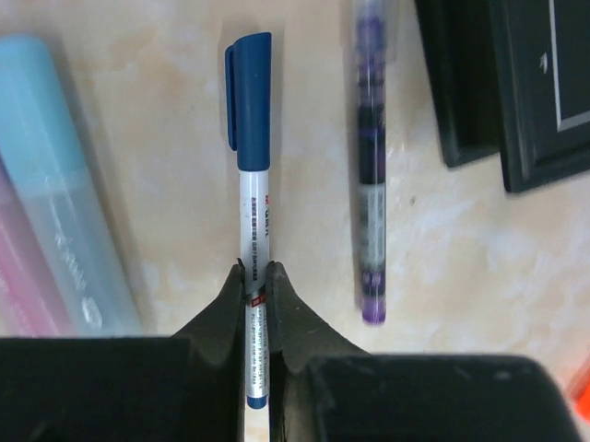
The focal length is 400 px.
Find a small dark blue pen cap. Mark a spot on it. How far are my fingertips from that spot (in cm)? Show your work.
Where the fingertips would meet: at (260, 273), depth ≈ 14.9 cm
Small dark blue pen cap: at (249, 54), depth ≈ 11.5 cm
Ahead = object depth - fingertip depth = 11.5 - 14.9 = -3.4 cm
Right of the fingertips ≈ -0.3 cm
Down from the fingertips ≈ -6.8 cm
Straight-line distance = √(ahead² + right² + down²) = √((-3.4)² + (-0.3)² + (-6.8)²) = 7.6 cm
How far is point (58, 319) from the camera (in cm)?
14.4
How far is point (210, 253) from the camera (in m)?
0.15
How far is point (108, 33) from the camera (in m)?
0.13
